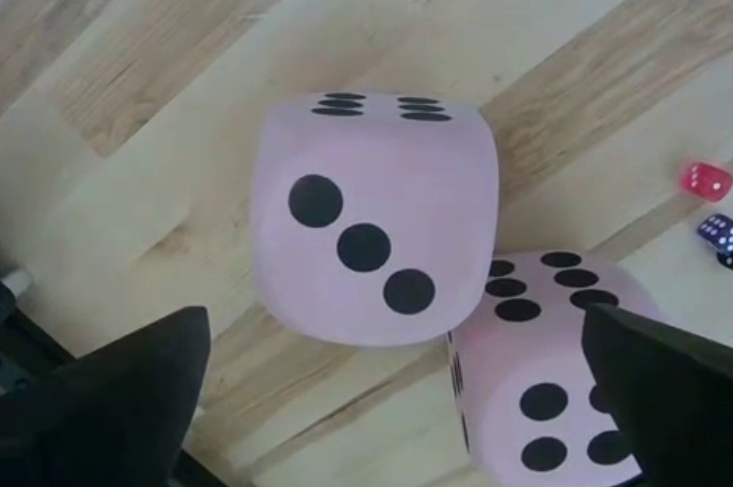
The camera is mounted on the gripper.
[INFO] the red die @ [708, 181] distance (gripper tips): 19.0 centimeters
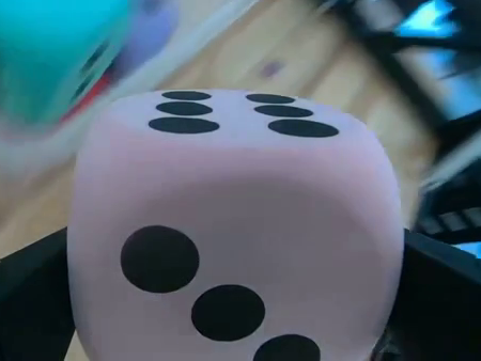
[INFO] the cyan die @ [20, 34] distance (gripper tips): 11.5 centimeters
